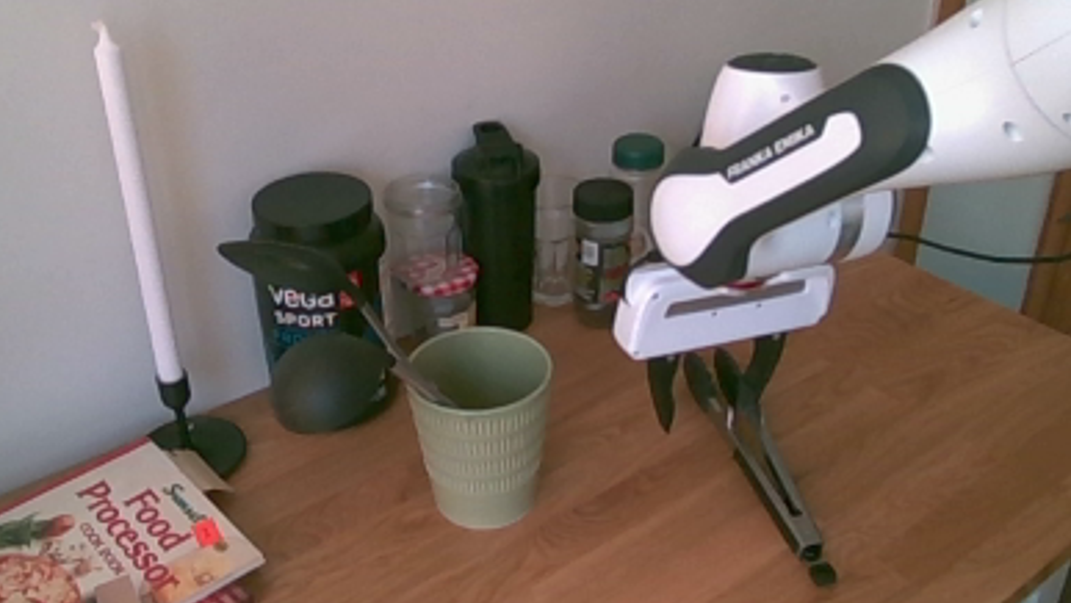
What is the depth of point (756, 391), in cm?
100.4
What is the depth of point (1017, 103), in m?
0.552
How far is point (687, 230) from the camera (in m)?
0.741
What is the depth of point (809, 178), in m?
0.645
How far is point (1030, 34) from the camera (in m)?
0.532
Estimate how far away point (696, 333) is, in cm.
92.9
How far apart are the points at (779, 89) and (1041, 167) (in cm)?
25.0
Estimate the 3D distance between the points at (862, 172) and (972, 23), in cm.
9.6
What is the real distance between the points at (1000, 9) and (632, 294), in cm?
40.2
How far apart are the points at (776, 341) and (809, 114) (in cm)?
37.8
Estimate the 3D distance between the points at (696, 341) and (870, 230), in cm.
20.8
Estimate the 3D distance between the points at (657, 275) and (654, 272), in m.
0.003
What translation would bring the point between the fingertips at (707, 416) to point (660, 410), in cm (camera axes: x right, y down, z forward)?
-4.7, -0.8, -2.4
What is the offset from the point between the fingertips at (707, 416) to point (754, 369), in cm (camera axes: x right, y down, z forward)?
4.0, -4.5, -1.5
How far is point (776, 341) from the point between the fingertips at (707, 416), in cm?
9.7
